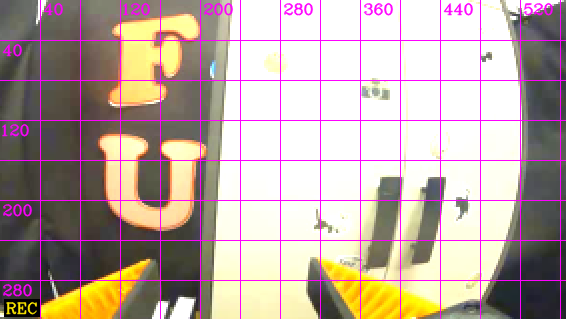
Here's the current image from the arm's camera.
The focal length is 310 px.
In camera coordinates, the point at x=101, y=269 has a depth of 83.8 centimetres.
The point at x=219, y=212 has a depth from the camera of 39.1 centimetres.
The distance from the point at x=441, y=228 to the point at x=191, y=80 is 78.0 centimetres.
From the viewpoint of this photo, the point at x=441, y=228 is 40.9 centimetres away.
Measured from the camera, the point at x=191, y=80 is 84.5 centimetres away.
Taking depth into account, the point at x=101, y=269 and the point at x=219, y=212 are 76.8 centimetres apart.
